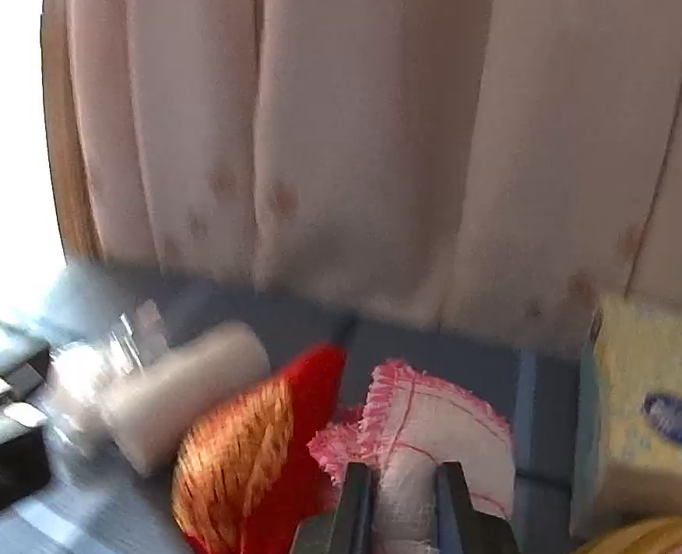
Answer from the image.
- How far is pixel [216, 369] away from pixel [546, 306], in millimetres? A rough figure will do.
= 183
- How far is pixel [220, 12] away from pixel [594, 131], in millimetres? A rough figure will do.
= 208
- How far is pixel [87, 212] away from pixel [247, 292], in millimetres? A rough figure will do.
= 215
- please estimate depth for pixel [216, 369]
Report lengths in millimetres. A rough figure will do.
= 205
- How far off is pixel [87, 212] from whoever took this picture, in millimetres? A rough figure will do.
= 407
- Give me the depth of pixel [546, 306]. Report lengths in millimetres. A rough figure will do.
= 258
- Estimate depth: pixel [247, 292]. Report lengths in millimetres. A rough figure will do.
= 315
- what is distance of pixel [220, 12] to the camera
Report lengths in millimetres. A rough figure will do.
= 238
